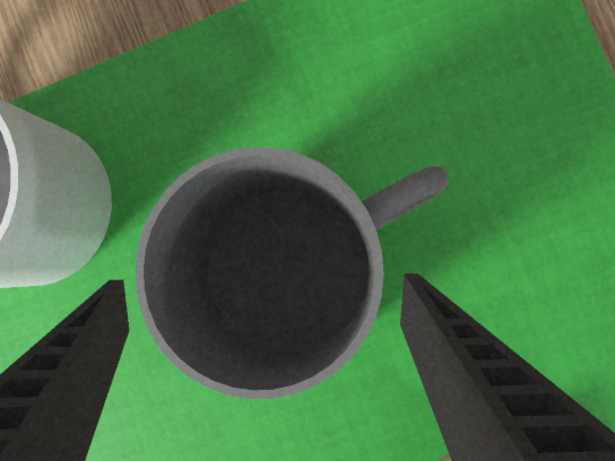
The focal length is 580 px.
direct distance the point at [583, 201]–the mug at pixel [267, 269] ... 6.0 inches
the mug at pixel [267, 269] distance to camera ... 11.3 inches
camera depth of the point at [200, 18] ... 11.9 inches
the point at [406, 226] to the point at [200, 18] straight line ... 6.0 inches
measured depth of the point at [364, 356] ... 11.2 inches
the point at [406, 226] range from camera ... 11.3 inches
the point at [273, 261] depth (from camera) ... 11.3 inches
